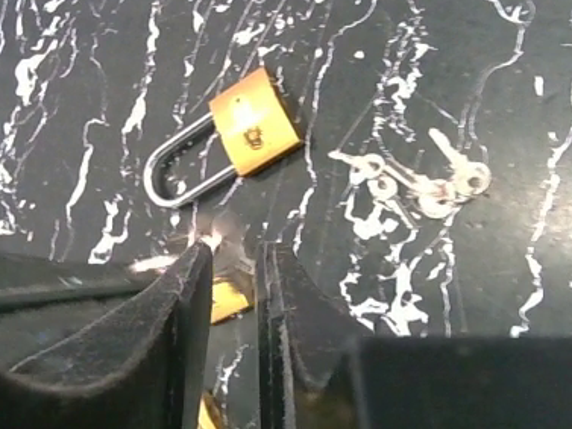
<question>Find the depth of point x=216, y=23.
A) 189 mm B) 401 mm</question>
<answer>B</answer>
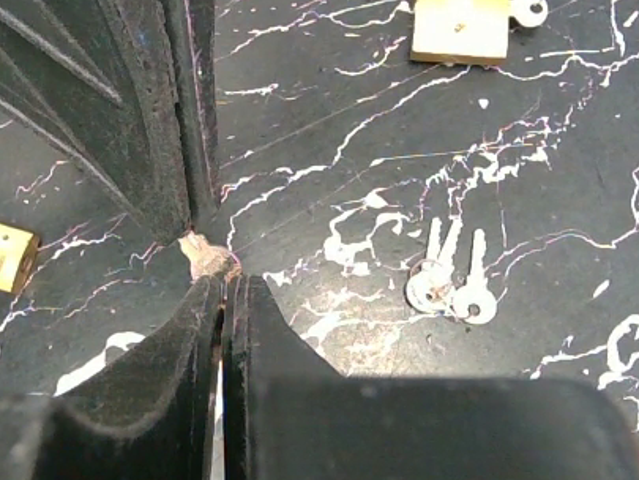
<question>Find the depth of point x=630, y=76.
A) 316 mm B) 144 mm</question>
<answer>A</answer>
